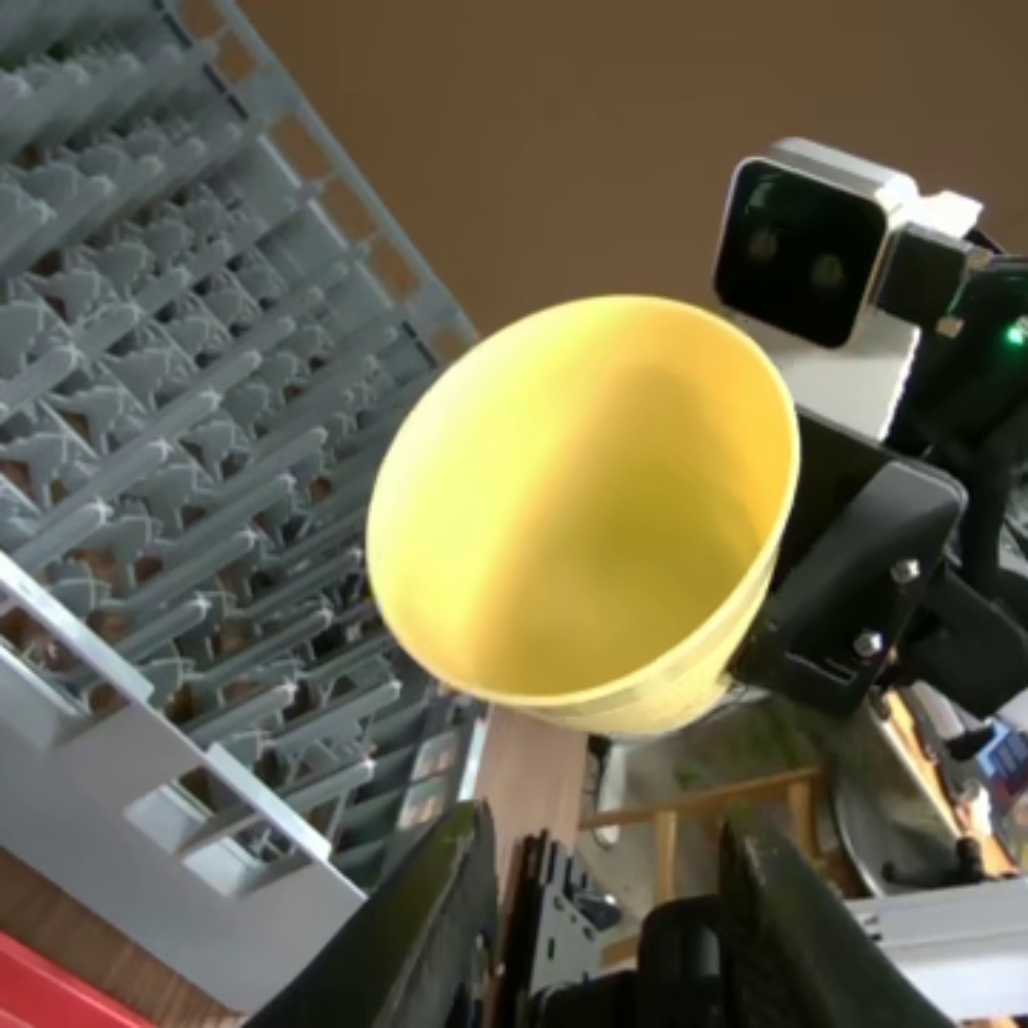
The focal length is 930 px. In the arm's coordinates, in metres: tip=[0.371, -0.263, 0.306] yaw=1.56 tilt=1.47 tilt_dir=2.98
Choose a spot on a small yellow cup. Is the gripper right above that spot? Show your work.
Small yellow cup: pixel (606, 415)
Going straight down, the gripper lands: left of the image
Offset right in the image ≈ 0.011 m
Offset up in the image ≈ 0.111 m
Image right, in the arm's axes = (cos(yaw), sin(yaw)) = (cos(1.56), sin(1.56)) = (0.011, 1.000)
Image up, in the arm's axes = (-sin(yaw), cos(yaw)) = (-1.000, 0.011)
Move = offset right × image right + offset up × image up = 0.011 × (0.011, 1.000) + 0.111 × (-1.000, 0.011) = (-0.111, 0.012) m
New position = tip + move = (0.371, -0.263) + (-0.111, 0.012) = (0.260, -0.251) m
Distance to move = √((-0.111)² + 0.012²) = 0.112 m
Lined up (within 0.02 m)? 0.112 ≥ 0.02, so no
